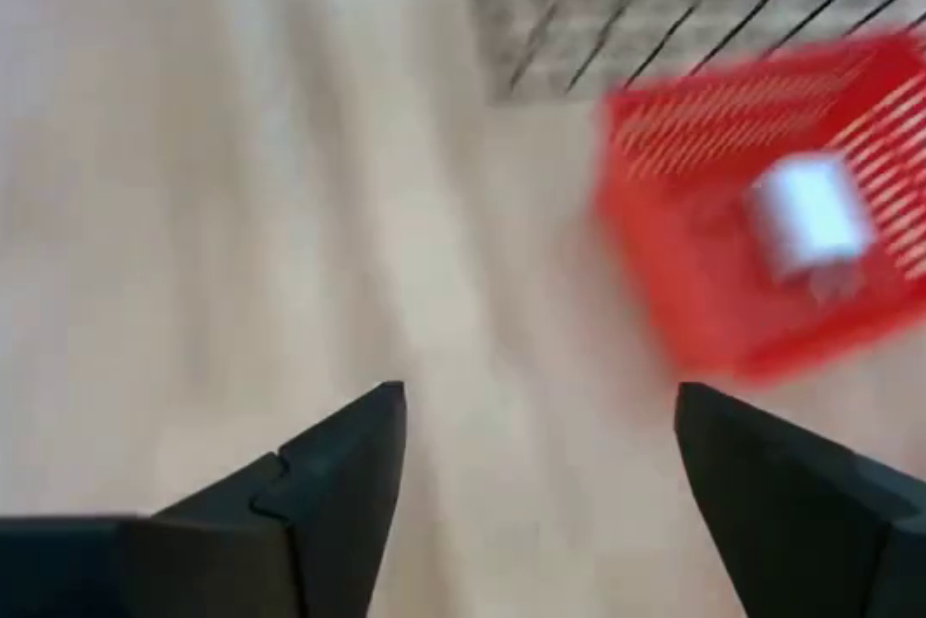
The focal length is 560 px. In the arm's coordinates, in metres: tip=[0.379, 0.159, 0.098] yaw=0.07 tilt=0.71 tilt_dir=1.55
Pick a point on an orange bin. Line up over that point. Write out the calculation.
Orange bin: at (852, 96)
Spot straight below the gripper: (487, 455)
Gap right in the image: about 0.160 m
Gap up in the image: about 0.154 m
Image right, in the arm's axes = (cos(yaw), sin(yaw)) = (cos(0.07), sin(0.07)) = (0.998, 0.070)
Image up, in the arm's axes = (-sin(yaw), cos(yaw)) = (-0.070, 0.998)
Move = gap right * image right + gap up * image up = 0.160 * (0.998, 0.070) + 0.154 * (-0.070, 0.998) = (0.149, 0.165) m
Goal = tip + move = (0.379, 0.159) + (0.149, 0.165) = (0.528, 0.324) m
Length of the move = sqrt(0.149^2 + 0.165^2) = 0.222 m
Lined up already (within 0.02 m)? 0.222 >= 0.02, so no
